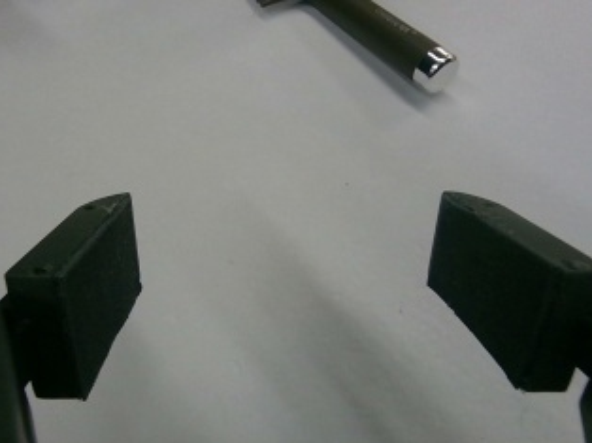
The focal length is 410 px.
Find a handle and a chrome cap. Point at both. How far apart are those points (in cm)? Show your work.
Handle: at (410, 51), depth: about 18.9 cm
Chrome cap: at (438, 66), depth: about 18.1 cm
Difference in the image plane: about 1.4 cm
Depth difference = 18.9 - 18.1 = 0.8 cm
Straight-line distance = sqrt(difference in the image plane^2 + depth difference^2) = sqrt(1.4^2 + 0.8^2) = 1.6 cm
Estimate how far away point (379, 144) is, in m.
0.185
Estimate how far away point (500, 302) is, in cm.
8.1
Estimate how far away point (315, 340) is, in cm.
14.4
